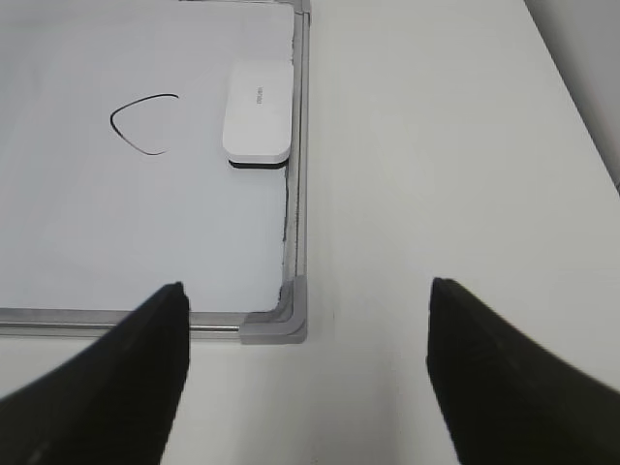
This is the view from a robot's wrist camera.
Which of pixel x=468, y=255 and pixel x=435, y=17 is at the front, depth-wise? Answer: pixel x=468, y=255
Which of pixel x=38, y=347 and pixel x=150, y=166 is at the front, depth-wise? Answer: pixel x=38, y=347
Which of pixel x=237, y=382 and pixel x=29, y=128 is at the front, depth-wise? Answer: pixel x=237, y=382
